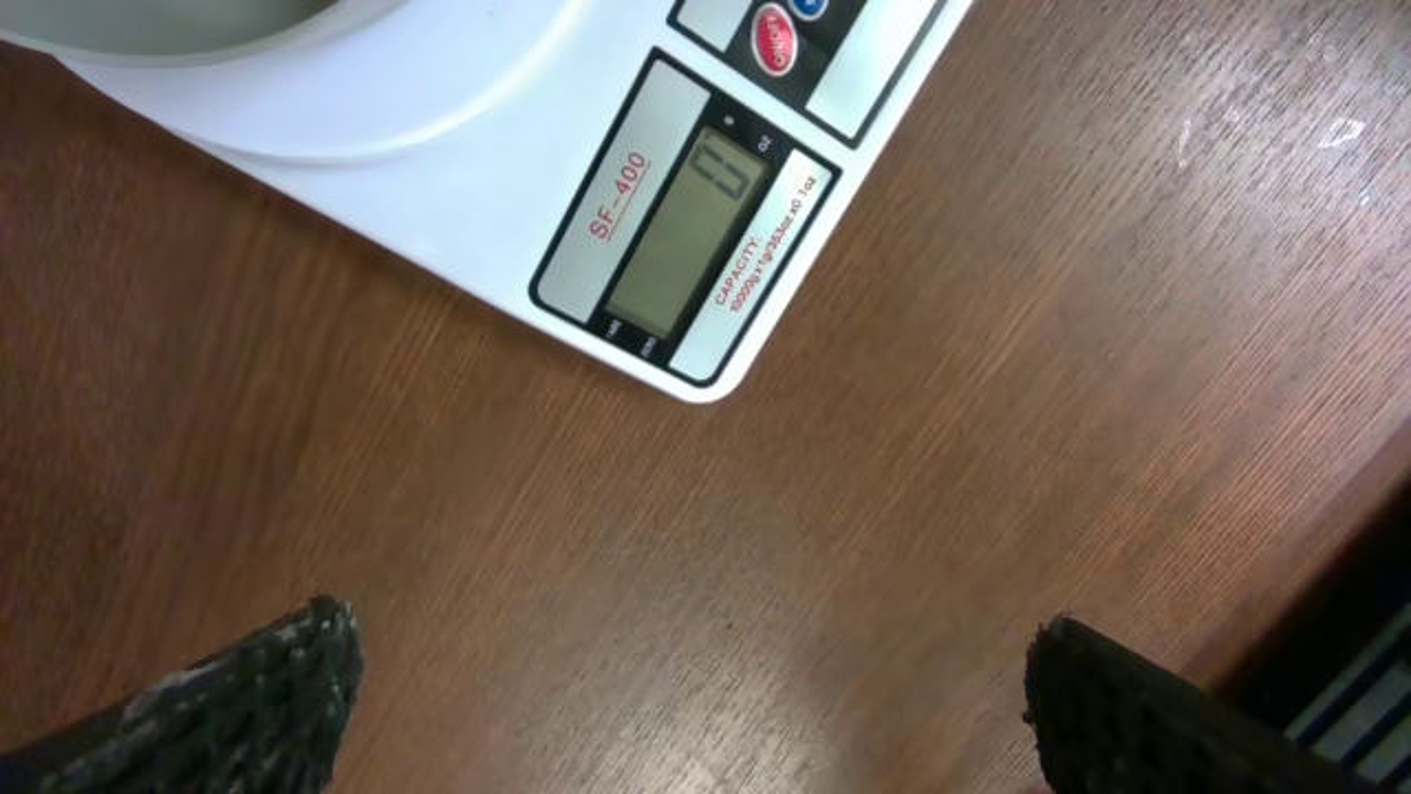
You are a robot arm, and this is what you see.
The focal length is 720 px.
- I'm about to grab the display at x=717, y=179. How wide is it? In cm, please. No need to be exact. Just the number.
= 2
